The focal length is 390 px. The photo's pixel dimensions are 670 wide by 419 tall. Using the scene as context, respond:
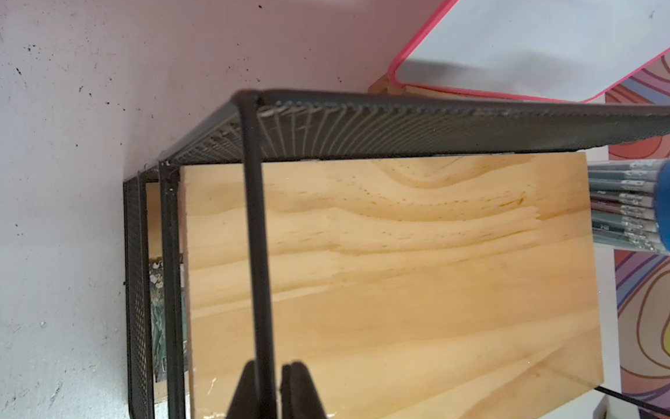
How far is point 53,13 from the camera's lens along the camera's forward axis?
236 mm

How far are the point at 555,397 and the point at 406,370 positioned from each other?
0.422 feet

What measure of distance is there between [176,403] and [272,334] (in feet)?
0.369

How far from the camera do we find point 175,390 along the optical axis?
163 millimetres

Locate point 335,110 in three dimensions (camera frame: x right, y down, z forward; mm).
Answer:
(0, -22, 90)

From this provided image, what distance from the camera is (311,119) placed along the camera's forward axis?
95 mm

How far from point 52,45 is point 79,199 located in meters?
0.104

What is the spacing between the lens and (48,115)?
23.9 centimetres

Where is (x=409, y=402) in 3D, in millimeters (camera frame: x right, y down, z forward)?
(32, 83, 202)

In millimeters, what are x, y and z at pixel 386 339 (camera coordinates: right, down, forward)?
(21, 55, 193)

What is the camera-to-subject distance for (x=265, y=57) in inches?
13.07

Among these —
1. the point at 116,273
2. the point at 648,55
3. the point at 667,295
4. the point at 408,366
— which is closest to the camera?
the point at 408,366

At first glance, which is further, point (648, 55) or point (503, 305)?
point (648, 55)

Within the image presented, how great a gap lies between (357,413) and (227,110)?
0.149 meters

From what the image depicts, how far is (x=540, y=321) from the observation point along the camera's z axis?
0.264 m

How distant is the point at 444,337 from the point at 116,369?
8.85 inches

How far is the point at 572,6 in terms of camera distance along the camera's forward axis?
0.347m

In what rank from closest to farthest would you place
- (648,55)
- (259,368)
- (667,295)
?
(259,368)
(648,55)
(667,295)

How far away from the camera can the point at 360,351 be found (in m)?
0.184

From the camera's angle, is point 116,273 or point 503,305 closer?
point 503,305

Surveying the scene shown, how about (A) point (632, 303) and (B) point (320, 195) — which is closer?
(B) point (320, 195)

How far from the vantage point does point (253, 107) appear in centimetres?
7.4

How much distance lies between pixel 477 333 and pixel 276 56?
0.252m
